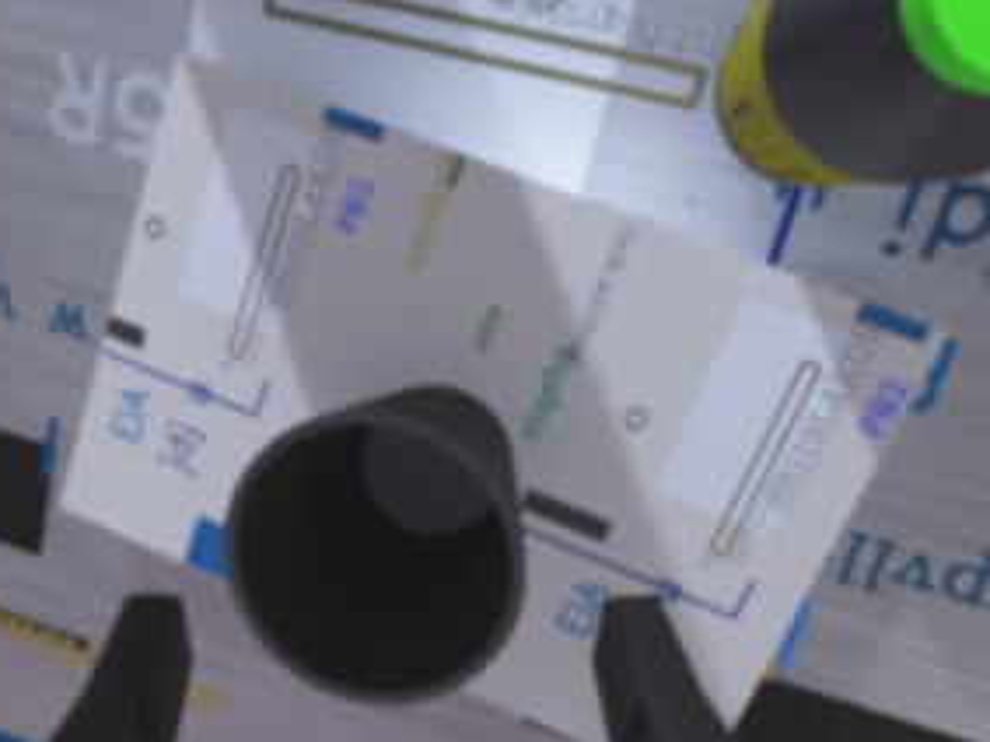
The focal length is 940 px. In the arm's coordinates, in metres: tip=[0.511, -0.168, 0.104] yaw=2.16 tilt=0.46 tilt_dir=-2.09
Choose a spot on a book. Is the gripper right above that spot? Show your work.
Book: at (526, 309)
Going straight down, the gripper lands at: (478, 454)
Gap right in the picture ≈ 0.006 m
Gap up in the picture ≈ 0.026 m
Picture right, in the arm's axes = (cos(yaw), sin(yaw)) = (cos(2.16), sin(2.16)) = (-0.556, 0.831)
Picture up, in the arm's axes = (-sin(yaw), cos(yaw)) = (-0.831, -0.556)
Move = gap right · picture right + gap up · picture up = 0.006 · (-0.556, 0.831) + 0.026 · (-0.831, -0.556) = (-0.025, -0.009) m
Target = tip + move = (0.511, -0.168) + (-0.025, -0.009) = (0.486, -0.177) m
Distance to move = √((-0.025)² + (-0.009)²) = 0.027 m
Lined up (within 0.02 m)? 0.027 ≥ 0.02, so no
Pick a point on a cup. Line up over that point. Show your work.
Cup: at (383, 547)
Going straight down, the gripper lands at: (478, 454)
Gap right in the picture ≈ -0.031 m
Gap up in the picture ≈ -0.039 m
Picture right, in the arm's axes = (cos(yaw), sin(yaw)) = (cos(2.16), sin(2.16)) = (-0.556, 0.831)
Picture up, in the arm's axes = (-sin(yaw), cos(yaw)) = (-0.831, -0.556)
Move = gap right · picture right + gap up · picture up = -0.031 · (-0.556, 0.831) + (-0.039) · (-0.831, -0.556) = (0.050, -0.004) m
Target = tip + move = (0.511, -0.168) + (0.050, -0.004) = (0.561, -0.172) m
Distance to move = √(0.050² + (-0.004)²) = 0.050 m
Lined up before moving (within 0.02 m)? 0.050 ≥ 0.02, so no
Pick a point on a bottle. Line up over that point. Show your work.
Bottle: at (974, 5)
Going straight down, the gripper lands at: (478, 454)
Gap right in the picture ≈ 0.071 m
Gap up in the picture ≈ 0.081 m
Picture right, in the arm's axes = (cos(yaw), sin(yaw)) = (cos(2.16), sin(2.16)) = (-0.556, 0.831)
Picture up, in the arm's axes = (-sin(yaw), cos(yaw)) = (-0.831, -0.556)
Move = gap right · picture right + gap up · picture up = 0.071 · (-0.556, 0.831) + 0.081 · (-0.831, -0.556) = (-0.107, 0.014) m
Target = tip + move = (0.511, -0.168) + (-0.107, 0.014) = (0.404, -0.154) m
Distance to move = √((-0.107)² + 0.014²) = 0.108 m
Lined up before moving (within 0.02 m)? 0.108 ≥ 0.02, so no
